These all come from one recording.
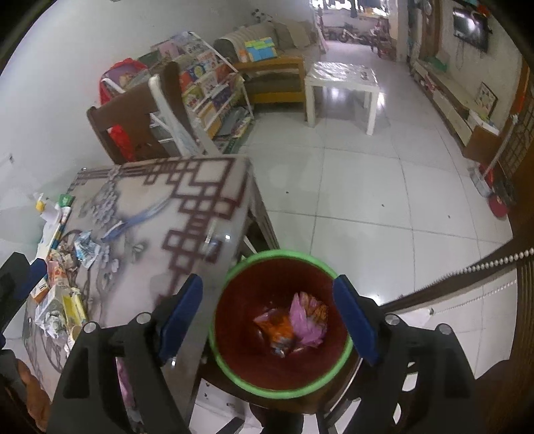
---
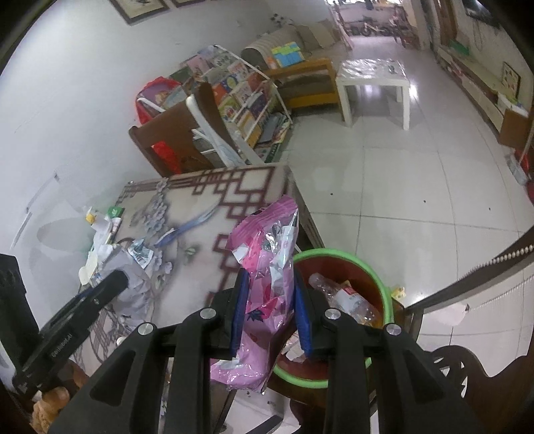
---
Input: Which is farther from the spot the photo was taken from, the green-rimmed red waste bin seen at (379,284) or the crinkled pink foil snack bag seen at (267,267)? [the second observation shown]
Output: the green-rimmed red waste bin
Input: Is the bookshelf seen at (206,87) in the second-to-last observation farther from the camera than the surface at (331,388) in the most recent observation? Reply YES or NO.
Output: YES
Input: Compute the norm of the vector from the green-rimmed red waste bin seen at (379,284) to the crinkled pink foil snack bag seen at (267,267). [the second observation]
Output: 10.4 in
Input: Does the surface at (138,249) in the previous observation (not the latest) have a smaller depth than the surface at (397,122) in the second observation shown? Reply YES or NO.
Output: YES
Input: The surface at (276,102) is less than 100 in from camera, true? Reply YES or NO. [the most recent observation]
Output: YES
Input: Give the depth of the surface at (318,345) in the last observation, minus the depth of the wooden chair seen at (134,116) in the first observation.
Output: -13.1 in
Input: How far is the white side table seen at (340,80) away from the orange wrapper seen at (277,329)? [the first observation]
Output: 59.2 in
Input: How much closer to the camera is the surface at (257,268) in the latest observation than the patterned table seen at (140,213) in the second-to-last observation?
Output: 9.3 in
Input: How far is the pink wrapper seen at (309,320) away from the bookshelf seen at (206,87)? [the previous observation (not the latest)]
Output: 55.1 in
